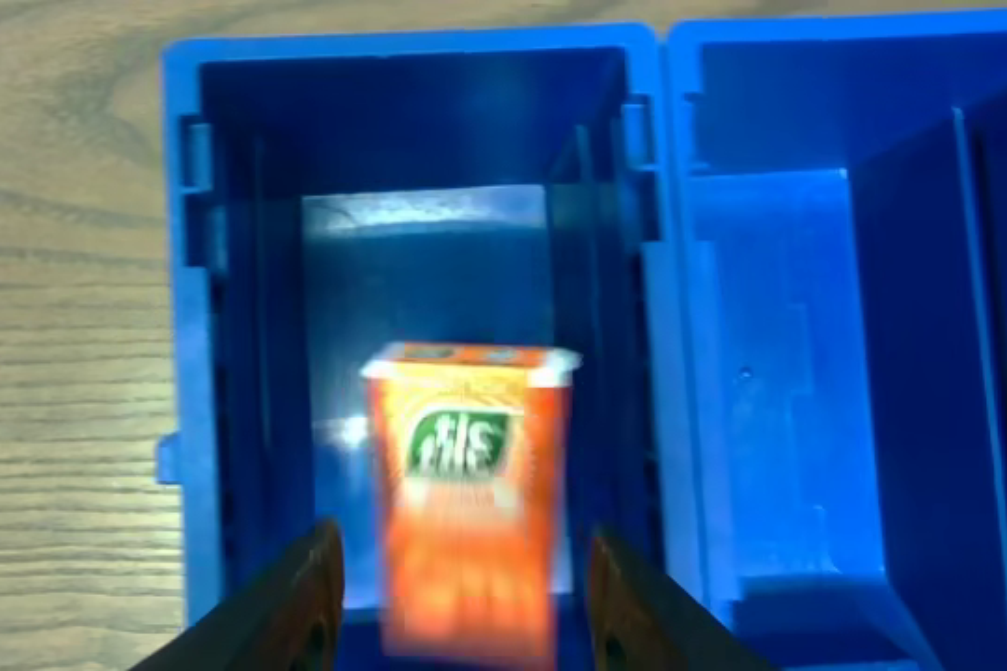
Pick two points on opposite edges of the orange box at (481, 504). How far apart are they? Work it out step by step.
True size ~ 4.5 cm
Opposite edges: (377, 496), (559, 510)
Size in the image = sqrt((559 - 377)**2 + (510 - 496)**2) = 183 px
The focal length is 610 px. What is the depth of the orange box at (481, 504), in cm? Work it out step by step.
Distance from the camera = focal length * true size / size in the image = 610 * 4.5 / 183 = 15.0 cm
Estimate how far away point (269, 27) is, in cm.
20.5
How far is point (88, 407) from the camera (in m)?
0.196
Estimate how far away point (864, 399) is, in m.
0.194
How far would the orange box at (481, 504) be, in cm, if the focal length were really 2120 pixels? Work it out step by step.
Distance from the camera = focal length * true size / size in the image = 2120 * 4.5 / 183 = 52.1 cm
